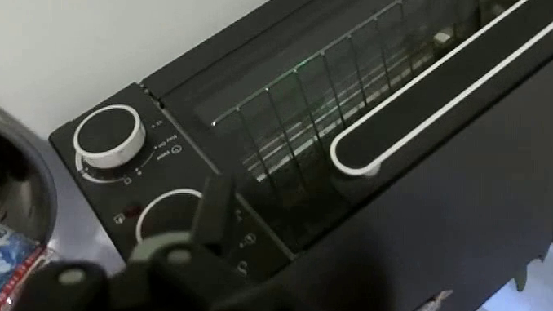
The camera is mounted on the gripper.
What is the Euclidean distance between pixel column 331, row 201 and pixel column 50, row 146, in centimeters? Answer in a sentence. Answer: distance from pixel column 331, row 201 to pixel column 50, row 146 is roughly 21.3 cm
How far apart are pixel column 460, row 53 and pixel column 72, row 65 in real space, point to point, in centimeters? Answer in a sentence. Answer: The Euclidean distance from pixel column 460, row 53 to pixel column 72, row 65 measures 25.5 cm.
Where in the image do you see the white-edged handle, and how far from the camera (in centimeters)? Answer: column 469, row 68, 34.0 cm
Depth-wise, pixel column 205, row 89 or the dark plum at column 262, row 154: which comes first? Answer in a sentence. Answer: I don't see any dark plum in this image.
